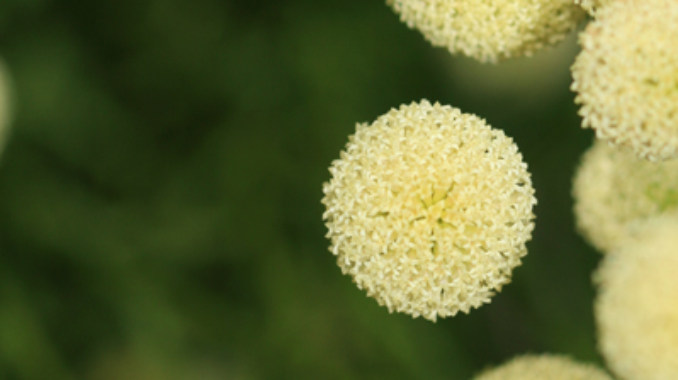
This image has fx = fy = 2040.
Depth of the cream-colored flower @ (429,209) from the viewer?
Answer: around 14.3 centimetres
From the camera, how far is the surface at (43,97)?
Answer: around 20.9 centimetres
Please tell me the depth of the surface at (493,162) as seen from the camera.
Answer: around 14.3 centimetres
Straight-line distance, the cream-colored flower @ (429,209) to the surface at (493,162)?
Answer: around 0.6 centimetres
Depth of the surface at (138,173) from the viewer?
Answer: around 21.3 centimetres
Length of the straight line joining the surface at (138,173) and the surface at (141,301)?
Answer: around 1.9 centimetres
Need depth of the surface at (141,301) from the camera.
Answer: around 19.9 centimetres
